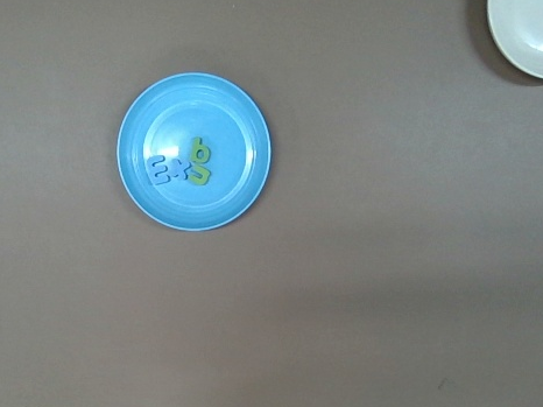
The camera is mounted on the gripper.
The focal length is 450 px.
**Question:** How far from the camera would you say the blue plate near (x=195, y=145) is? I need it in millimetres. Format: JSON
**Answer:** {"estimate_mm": 600}

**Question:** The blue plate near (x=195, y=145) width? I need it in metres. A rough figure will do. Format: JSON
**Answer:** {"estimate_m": 0.20}

